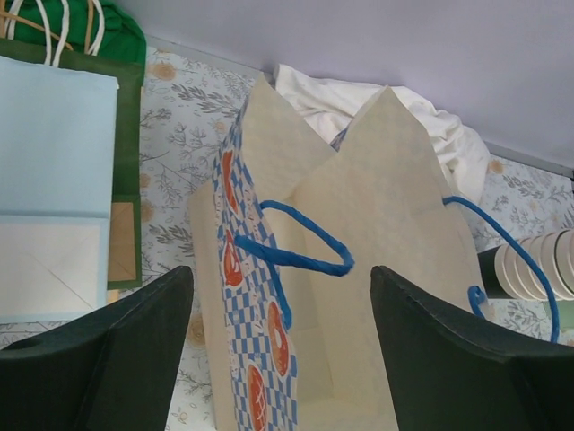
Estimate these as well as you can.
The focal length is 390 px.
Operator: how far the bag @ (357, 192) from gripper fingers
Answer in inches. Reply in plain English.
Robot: The gap between the jaw tips and the bag @ (357, 192) is about 9.9 in.
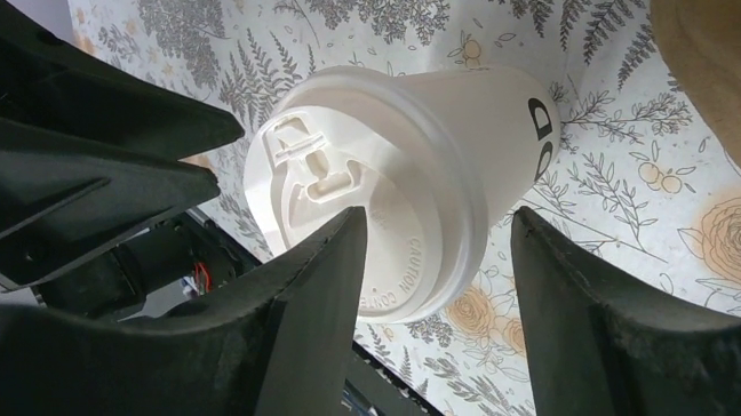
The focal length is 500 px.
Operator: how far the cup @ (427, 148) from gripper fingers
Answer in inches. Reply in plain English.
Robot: The gap between the jaw tips and the cup @ (427, 148) is about 0.9 in.
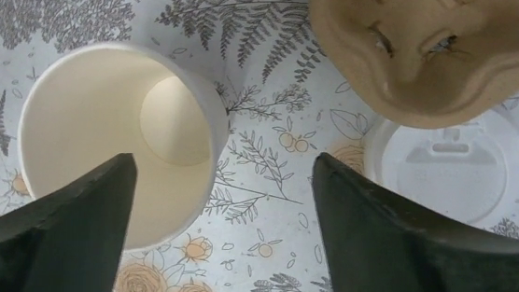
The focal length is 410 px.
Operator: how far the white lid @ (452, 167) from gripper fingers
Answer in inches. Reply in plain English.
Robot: The gap between the jaw tips and the white lid @ (452, 167) is about 6.3 in.
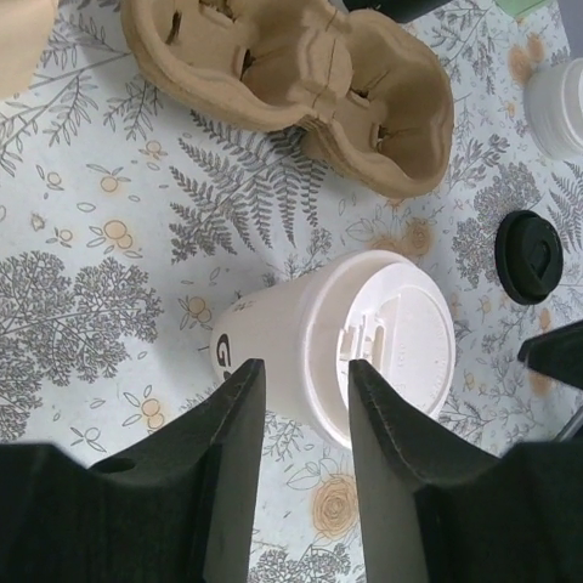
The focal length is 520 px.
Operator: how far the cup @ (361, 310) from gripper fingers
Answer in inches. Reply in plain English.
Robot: The gap between the jaw tips and the cup @ (361, 310) is about 2.4 in.
